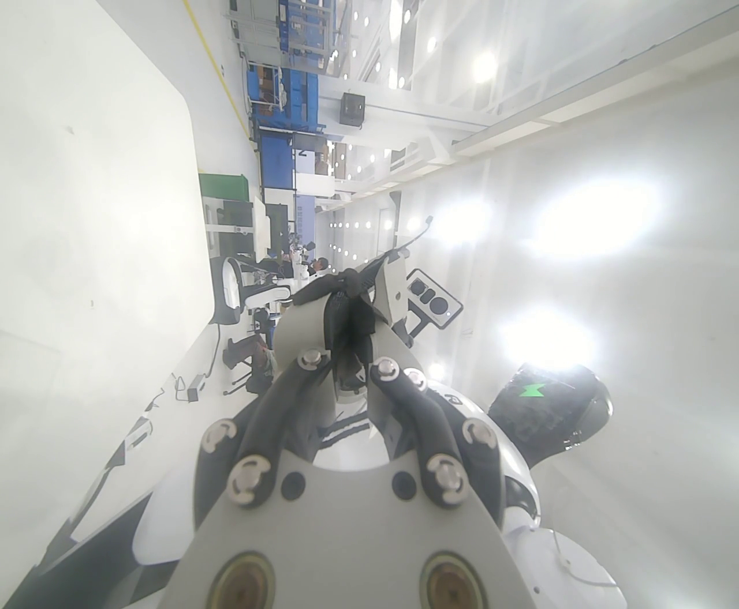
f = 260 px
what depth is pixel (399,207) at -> 615cm
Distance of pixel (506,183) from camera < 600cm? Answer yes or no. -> yes
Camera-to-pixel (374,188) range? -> 652cm
